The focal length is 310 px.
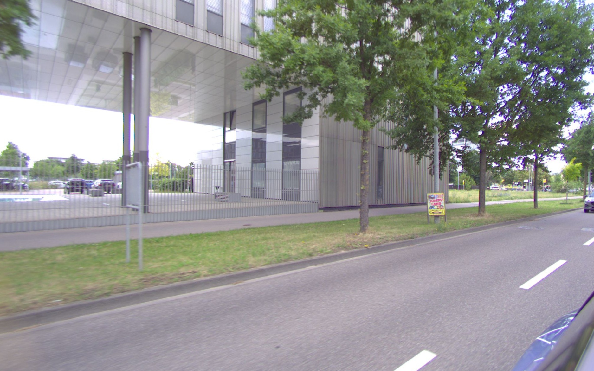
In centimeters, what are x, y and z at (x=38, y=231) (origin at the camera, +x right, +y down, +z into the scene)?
(-783, 133, 946)

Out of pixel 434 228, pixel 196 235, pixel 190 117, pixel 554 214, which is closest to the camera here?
pixel 196 235

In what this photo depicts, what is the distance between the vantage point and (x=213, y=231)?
10.0 meters

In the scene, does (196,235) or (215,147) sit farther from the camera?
(215,147)

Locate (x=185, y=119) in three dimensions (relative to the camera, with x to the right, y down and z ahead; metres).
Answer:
(-10.58, -5.98, 29.64)

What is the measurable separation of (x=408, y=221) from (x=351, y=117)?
6568 mm

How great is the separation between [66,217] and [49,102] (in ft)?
60.1

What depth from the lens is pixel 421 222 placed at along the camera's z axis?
43.4 ft

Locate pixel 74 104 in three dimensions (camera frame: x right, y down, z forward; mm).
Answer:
(-17137, -5998, 23984)

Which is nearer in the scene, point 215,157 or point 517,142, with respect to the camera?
point 517,142

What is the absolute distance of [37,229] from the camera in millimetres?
9686

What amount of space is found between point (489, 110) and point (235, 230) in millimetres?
13549

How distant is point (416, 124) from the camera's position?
16784 millimetres

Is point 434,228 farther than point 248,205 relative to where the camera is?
No

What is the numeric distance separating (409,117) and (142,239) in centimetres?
1512

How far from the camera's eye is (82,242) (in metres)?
7.88

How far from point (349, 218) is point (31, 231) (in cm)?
1160

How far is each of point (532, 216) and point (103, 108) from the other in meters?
29.8

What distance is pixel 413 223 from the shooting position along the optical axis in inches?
499

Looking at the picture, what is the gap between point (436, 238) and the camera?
929 cm

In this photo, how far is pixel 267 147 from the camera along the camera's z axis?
21409 mm

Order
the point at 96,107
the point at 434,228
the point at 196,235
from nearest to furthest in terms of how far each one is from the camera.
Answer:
1. the point at 196,235
2. the point at 434,228
3. the point at 96,107

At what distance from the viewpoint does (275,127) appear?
68.0 ft
